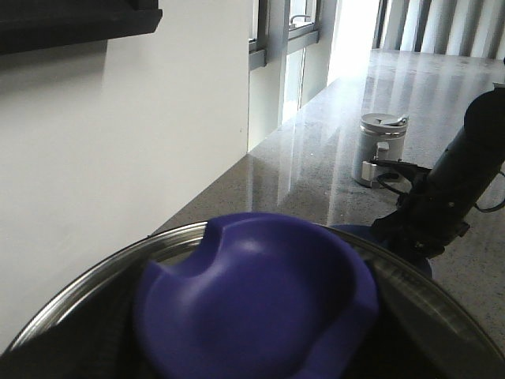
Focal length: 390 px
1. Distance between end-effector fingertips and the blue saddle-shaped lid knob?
20 mm.
